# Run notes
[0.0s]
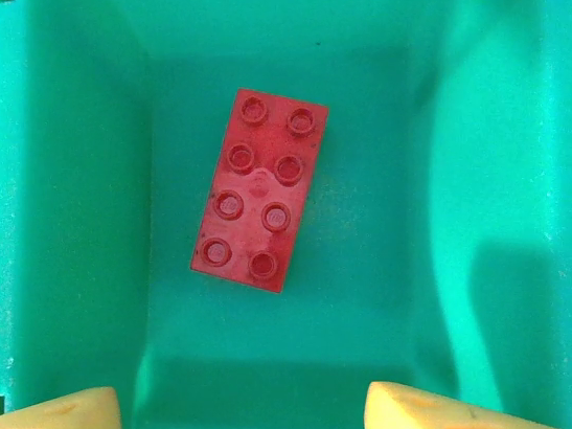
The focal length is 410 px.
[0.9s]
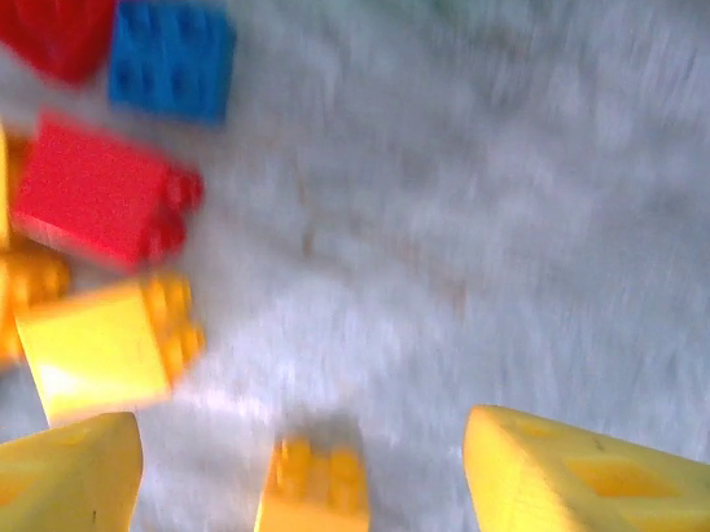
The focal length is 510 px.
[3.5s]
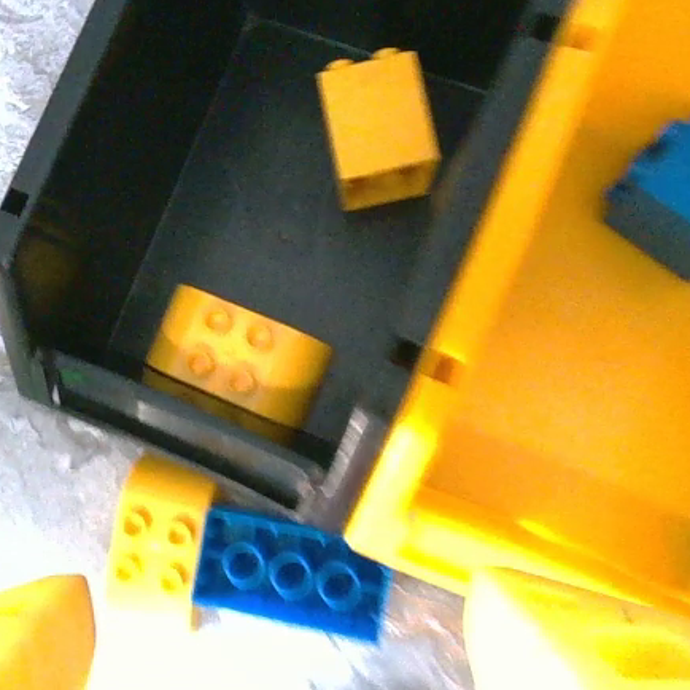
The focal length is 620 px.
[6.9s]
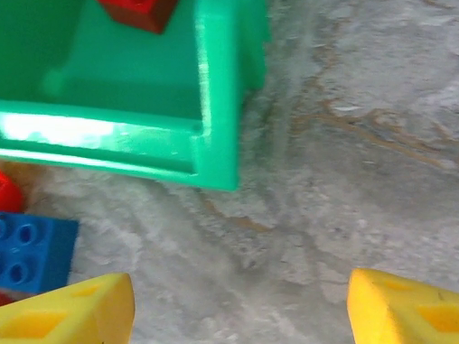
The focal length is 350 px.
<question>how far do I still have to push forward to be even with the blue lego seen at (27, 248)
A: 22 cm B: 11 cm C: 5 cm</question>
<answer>C</answer>
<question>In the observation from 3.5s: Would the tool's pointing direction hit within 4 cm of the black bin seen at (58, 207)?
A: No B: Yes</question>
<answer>A</answer>
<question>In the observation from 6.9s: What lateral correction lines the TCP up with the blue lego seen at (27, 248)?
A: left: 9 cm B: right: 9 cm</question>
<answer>A</answer>
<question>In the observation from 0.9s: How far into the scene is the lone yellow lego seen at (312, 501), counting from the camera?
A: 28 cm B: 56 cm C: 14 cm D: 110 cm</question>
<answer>C</answer>
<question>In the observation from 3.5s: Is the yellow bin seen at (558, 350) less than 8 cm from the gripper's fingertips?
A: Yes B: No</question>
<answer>B</answer>
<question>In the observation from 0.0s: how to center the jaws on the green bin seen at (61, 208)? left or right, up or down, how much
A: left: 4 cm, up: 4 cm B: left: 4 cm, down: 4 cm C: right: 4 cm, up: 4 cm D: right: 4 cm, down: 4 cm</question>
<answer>A</answer>
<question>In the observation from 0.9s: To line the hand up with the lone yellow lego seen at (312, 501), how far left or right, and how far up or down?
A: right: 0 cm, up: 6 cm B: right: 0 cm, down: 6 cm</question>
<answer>B</answer>
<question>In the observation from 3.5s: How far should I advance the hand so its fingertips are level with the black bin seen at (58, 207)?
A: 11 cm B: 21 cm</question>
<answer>A</answer>
